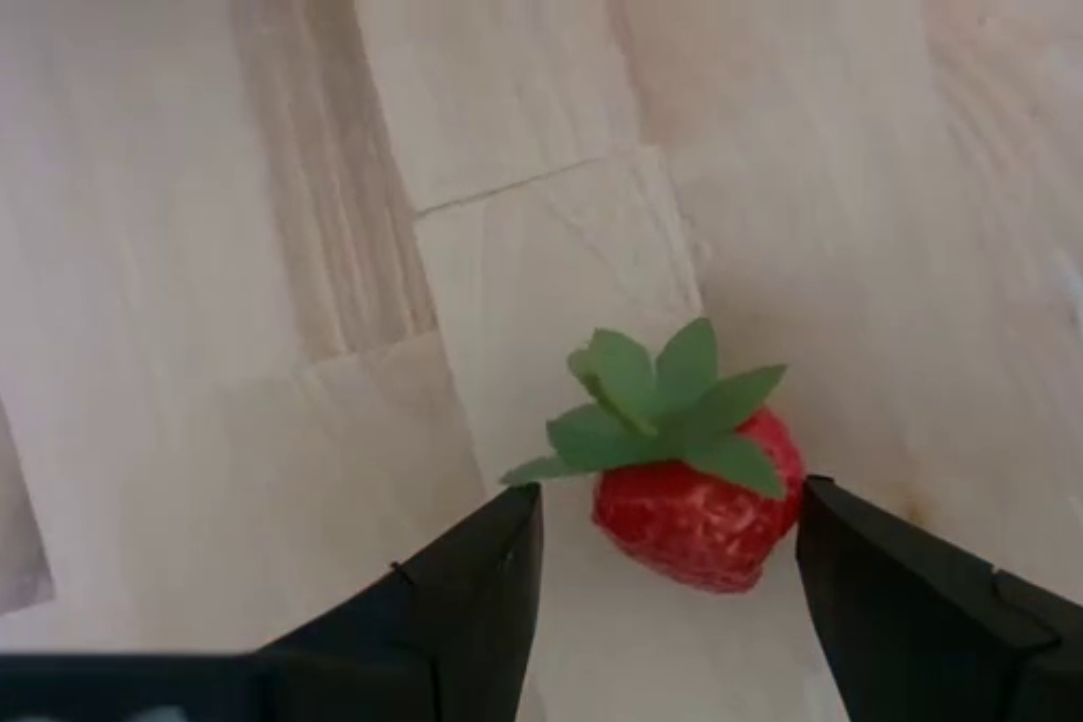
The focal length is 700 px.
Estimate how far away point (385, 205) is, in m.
0.126
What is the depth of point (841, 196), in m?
0.115
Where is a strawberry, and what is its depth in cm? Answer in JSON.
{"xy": [690, 450], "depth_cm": 10.4}
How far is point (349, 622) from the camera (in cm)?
6.3
